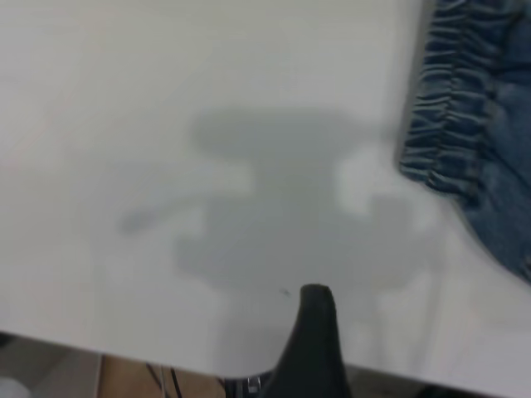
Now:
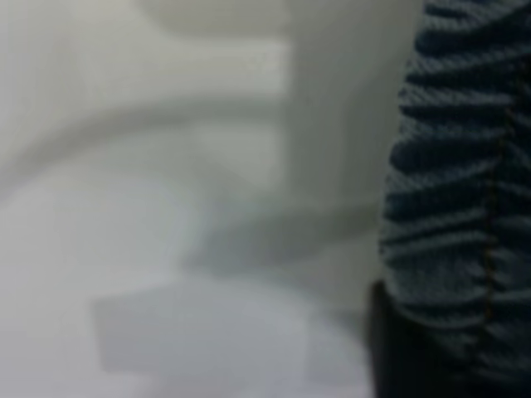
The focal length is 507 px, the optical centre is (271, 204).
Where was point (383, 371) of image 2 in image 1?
on the gripper
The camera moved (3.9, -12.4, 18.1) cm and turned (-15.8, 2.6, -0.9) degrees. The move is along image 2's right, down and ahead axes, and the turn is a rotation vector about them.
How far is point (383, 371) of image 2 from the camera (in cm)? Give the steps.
Same point in image 1: it moves with the camera, so can't triangulate
Depth by eye ≈ 9.0 cm
